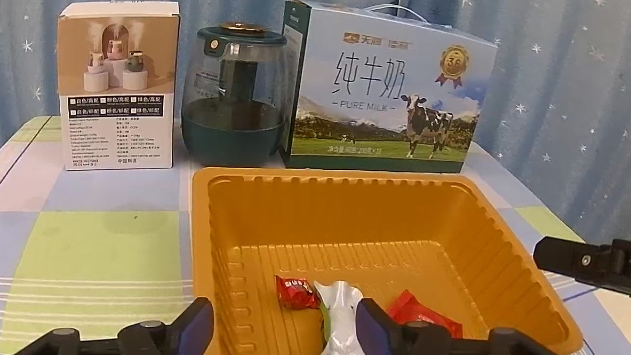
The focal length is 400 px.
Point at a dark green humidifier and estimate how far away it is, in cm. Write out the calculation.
Location: (236, 106)
Opposite edges: (184, 91), (290, 97)
Size in the image = sqrt((290 - 184)^2 + (97 - 91)^2) = 106 px
Real size: about 12.3 cm
Depth = focal length * real size / size in the image = 400 * 12.3 / 106 = 46.4 cm
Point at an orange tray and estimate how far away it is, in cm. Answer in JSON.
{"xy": [386, 234], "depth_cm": 38.0}
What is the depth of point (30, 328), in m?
0.246
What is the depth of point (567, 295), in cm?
36.0
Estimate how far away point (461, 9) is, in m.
0.582
